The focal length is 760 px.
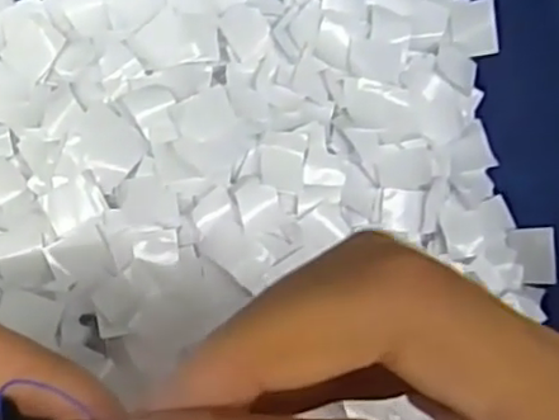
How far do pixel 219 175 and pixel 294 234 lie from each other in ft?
0.103

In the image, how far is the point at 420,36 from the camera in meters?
0.289

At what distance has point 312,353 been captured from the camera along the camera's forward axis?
124 mm

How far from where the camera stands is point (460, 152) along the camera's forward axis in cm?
28.9

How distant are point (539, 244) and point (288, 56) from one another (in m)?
0.112

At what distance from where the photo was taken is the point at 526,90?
0.287m

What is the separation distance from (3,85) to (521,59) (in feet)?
0.602

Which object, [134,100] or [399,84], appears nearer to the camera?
[134,100]

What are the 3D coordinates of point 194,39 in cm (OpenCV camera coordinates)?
(-2.9, -5.8, 25.6)

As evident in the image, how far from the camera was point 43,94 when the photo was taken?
246mm

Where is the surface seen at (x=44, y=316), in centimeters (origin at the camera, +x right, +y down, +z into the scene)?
(-7.8, 3.5, 24.3)

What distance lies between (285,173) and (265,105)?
0.086ft

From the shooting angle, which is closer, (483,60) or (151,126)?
(151,126)

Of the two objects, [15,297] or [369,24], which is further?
[369,24]

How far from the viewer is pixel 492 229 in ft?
0.944

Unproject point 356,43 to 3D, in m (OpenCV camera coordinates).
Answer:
(0.027, -0.060, 0.280)

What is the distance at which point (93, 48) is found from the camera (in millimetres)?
249

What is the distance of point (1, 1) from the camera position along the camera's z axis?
0.807 ft

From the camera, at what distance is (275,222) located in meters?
0.253

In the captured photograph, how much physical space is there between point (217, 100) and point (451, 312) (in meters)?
0.148

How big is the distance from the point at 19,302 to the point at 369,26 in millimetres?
158
